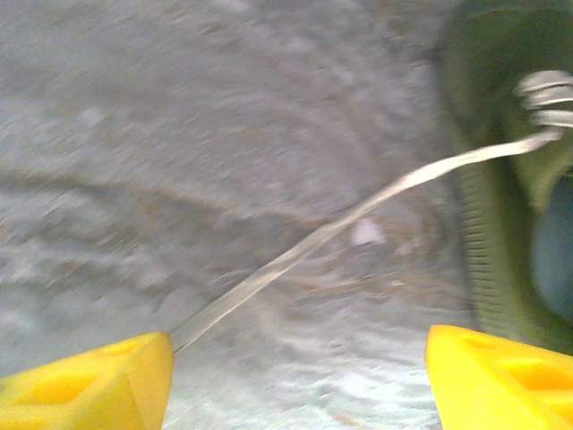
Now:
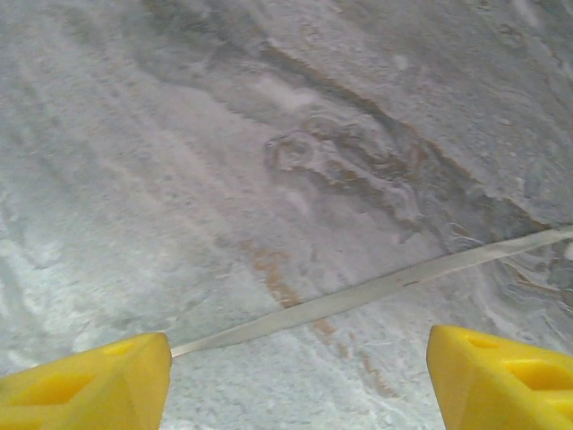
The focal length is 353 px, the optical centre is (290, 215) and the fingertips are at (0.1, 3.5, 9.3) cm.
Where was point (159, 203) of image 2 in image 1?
out of view
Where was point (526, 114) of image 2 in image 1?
[263, 110]
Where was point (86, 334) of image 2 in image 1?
out of view
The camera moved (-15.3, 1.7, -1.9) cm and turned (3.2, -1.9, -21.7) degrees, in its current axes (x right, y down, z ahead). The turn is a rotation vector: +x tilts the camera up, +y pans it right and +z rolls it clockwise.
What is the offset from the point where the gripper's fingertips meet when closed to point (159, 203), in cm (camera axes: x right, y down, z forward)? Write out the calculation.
In image 1: out of view, so can't triangulate
Estimated depth ≈ 18.6 cm
Right of the camera = (x − centre x) × depth / focal length = (159 − 290) × 18.6 / 353 = -6.9 cm
Down from the camera = (y − centre y) × depth / focal length = (203 − 215) × 18.6 / 353 = -0.6 cm
Offset = (right, down, depth) − fingertips = (-6.9, -0.6, 18.6) − (0.1, 3.5, 9.3) = (-7.0, -4.1, 9.3) cm
Between the fingers? no
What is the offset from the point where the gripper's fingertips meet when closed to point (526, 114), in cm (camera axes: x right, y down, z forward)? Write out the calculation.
In image 1: (263, 110)
Lens distortion: small
With the camera's turn undone = (263, 110) rotated by (-3.2, 1.9, 21.7) degrees = (311, 130)
Parallax in x = 311 − 526 = -215 px
Pixels from centre = 311 − 290 = 21 px
Depth = (focal length × move right − pixels from centre × move ahead) / parallax = (353 × (-15.3) − 21 × (-1.9)) / (-215) = (-5400.9 − (-39.9)) / (-215) = -5361 / (-215) = 24.9 cm
Right of the camera ≈ 16.9 cm
Down from the camera ≈ -7.3 cm
Offset = (right, down, depth) − fingertips = (16.9, -7.3, 24.9) − (0.1, 3.5, 9.3) = (16.8, -10.8, 15.6) cm
Between the fingers? no
